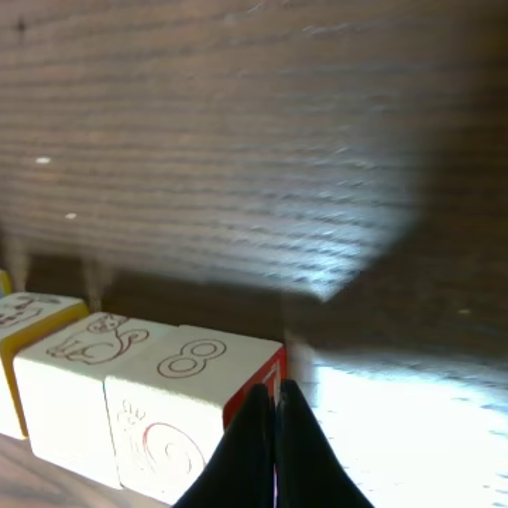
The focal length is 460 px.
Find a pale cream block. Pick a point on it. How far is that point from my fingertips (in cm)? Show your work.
Where the fingertips would meet: at (264, 420), depth ≈ 9.5 cm
Pale cream block: at (64, 366), depth ≈ 10.4 cm
Ahead = object depth - fingertip depth = 10.4 - 9.5 = 0.9 cm
Right of the fingertips ≈ -4.6 cm
Down from the fingertips ≈ -0.9 cm
Total distance = √(ahead² + right² + down²) = √(0.9² + (-4.6)² + (-0.9)²) = 4.8 cm
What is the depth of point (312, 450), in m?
0.065
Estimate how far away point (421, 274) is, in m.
0.092
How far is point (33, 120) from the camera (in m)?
0.128
